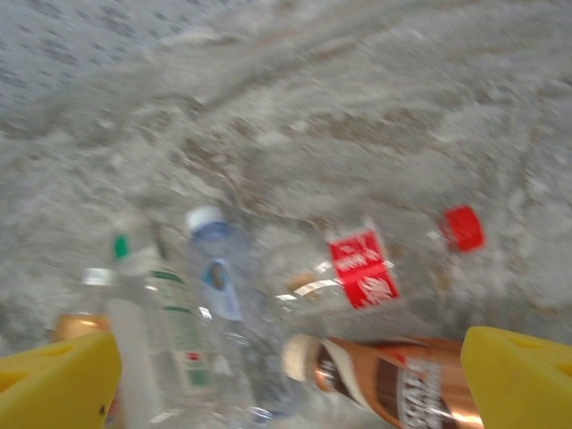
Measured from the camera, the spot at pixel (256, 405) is 28.3 cm away.
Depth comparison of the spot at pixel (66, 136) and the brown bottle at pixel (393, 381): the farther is the spot at pixel (66, 136).
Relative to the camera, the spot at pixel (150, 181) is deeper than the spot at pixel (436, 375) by 21.3 cm.
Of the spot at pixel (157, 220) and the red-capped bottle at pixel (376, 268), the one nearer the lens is the red-capped bottle at pixel (376, 268).
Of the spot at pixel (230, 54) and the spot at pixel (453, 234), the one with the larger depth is the spot at pixel (230, 54).
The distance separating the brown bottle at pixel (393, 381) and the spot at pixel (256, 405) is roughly 13.4 cm.
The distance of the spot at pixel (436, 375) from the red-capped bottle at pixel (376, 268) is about 6.7 cm.
